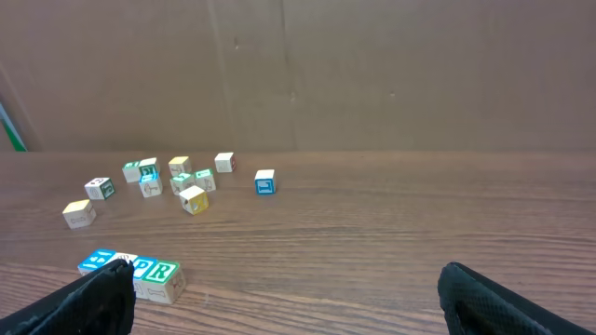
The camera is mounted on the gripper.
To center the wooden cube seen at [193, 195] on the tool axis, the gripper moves 6.2 inches left and 6.3 inches down.
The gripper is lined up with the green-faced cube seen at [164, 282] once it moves 5.3 inches left and 6.4 inches down.
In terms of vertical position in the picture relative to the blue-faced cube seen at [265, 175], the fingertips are further down.
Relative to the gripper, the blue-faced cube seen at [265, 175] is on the left.
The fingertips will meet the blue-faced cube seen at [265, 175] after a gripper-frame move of 2.0 inches left, 5.8 inches down and 14.6 inches forward.
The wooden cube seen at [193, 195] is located 15.6 inches from the end effector's fingertips.
